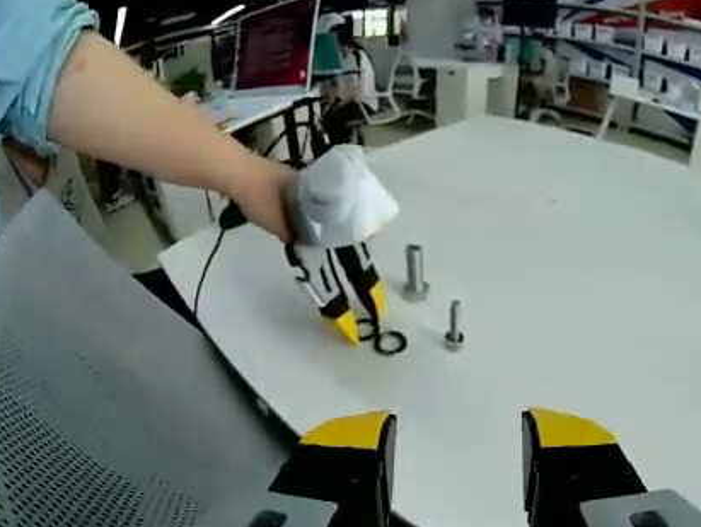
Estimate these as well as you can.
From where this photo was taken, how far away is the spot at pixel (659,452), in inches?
7.6 inches
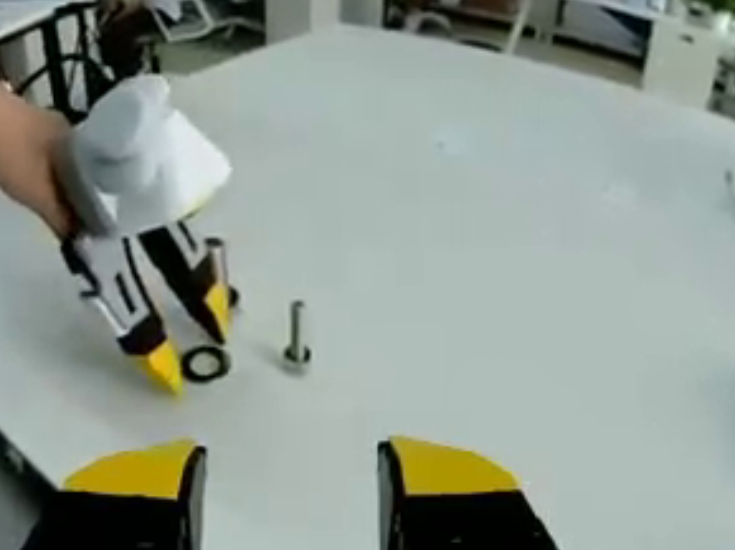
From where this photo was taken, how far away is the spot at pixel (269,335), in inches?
15.6 inches
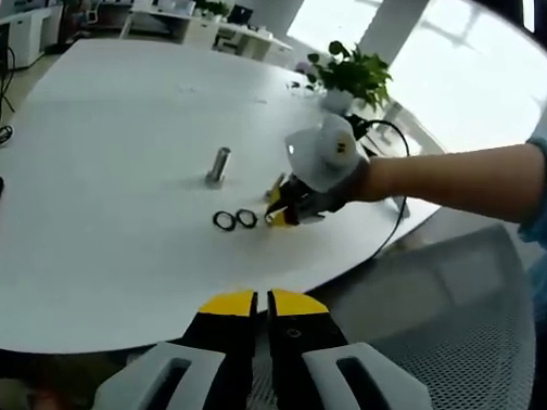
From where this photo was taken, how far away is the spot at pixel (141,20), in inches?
123.3 inches
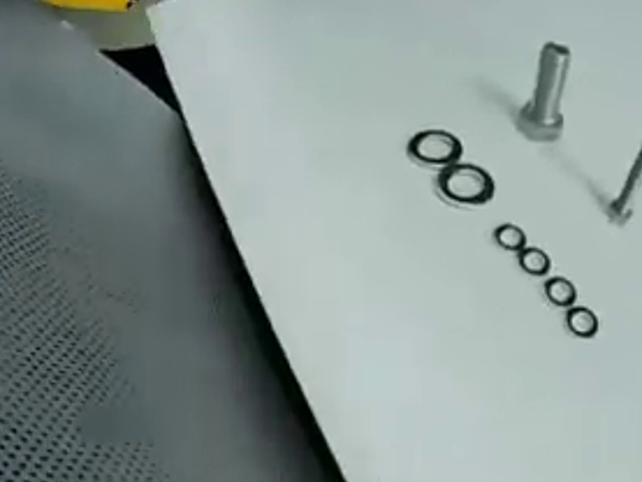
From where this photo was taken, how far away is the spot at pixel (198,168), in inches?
14.4 inches
